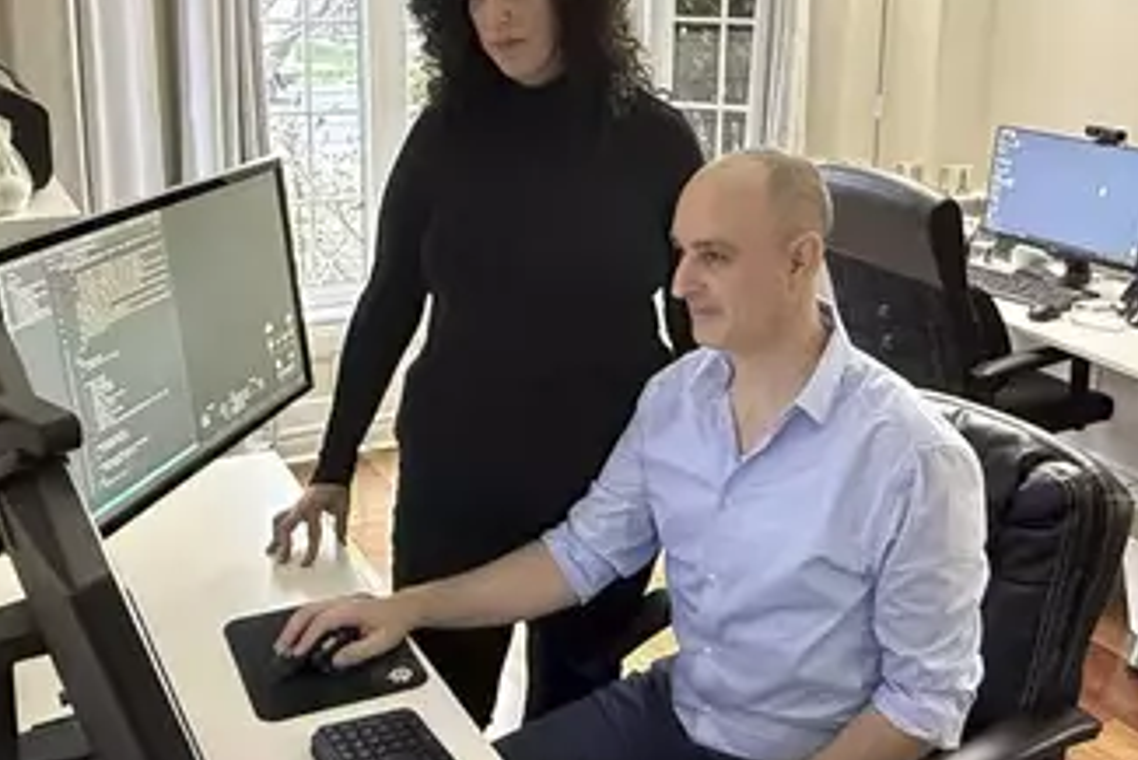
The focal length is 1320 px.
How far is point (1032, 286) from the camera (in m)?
3.572
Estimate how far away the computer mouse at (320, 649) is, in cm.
141.7
